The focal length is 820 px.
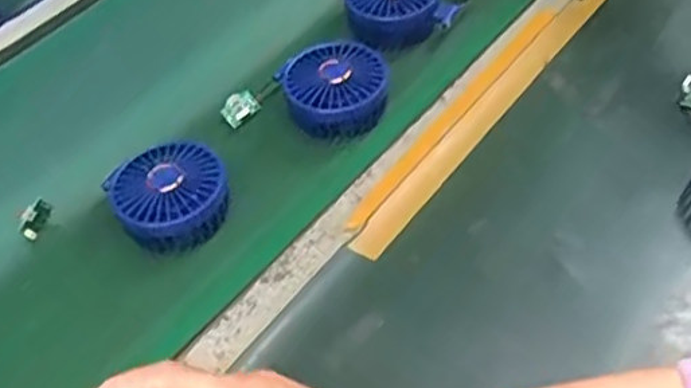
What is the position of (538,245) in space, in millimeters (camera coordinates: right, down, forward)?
(142, 38, 604)

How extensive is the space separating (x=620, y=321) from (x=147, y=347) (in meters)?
0.409

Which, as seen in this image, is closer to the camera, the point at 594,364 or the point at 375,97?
the point at 594,364

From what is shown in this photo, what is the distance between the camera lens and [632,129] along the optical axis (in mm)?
667

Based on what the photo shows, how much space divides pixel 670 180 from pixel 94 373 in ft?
1.679

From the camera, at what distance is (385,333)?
56.8 centimetres

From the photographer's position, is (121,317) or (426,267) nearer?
(426,267)

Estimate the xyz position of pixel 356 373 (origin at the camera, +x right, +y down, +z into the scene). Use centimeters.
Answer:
(0.8, 12.1, 54.7)

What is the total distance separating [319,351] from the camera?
55.4 centimetres

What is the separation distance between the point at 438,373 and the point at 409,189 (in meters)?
0.149

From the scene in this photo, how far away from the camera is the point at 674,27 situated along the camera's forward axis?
74.8 cm

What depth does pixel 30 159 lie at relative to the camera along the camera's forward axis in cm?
76.9

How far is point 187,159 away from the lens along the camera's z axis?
640mm

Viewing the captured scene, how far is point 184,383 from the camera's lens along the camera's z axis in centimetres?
36.9

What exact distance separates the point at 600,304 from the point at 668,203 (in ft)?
0.370

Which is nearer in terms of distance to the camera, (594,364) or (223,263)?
(594,364)

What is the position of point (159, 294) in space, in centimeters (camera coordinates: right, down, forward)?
(-16.6, 9.0, 72.9)

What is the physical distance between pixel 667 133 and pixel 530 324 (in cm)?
21.0

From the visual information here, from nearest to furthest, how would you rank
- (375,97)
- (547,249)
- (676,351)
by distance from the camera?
(676,351)
(547,249)
(375,97)

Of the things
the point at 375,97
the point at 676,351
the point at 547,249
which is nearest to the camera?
the point at 676,351

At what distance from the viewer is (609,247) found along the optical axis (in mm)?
606

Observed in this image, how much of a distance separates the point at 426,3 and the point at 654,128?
9.35 inches

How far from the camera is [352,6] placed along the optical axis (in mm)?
751
